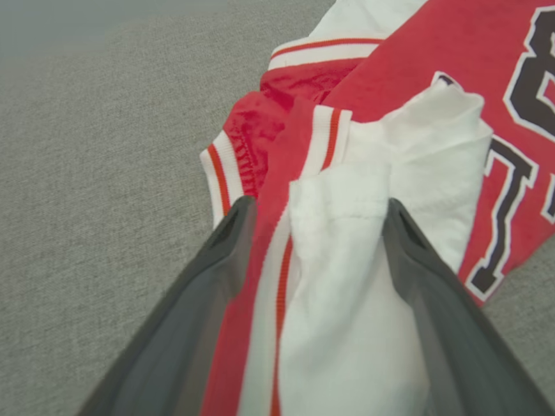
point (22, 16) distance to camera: 0.52 m
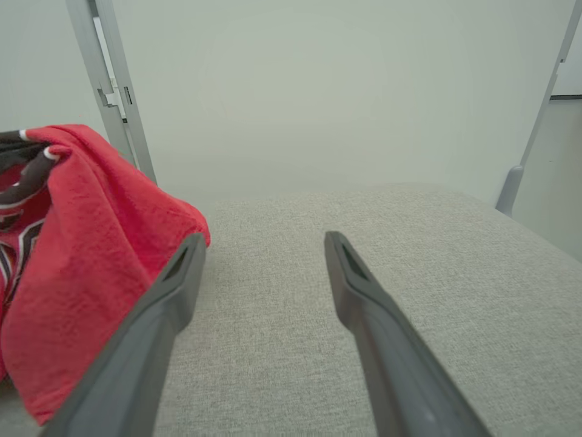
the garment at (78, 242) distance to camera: 0.15 m
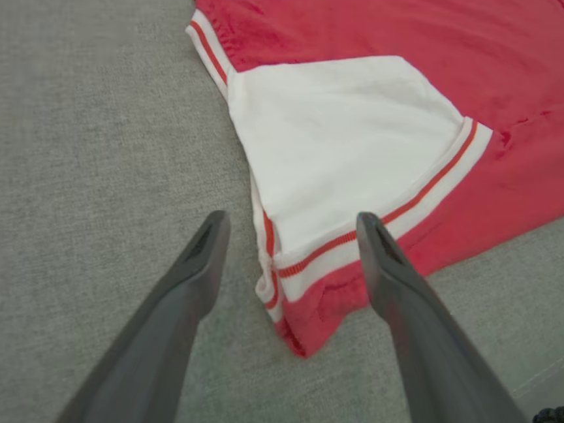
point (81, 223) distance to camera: 0.13 m
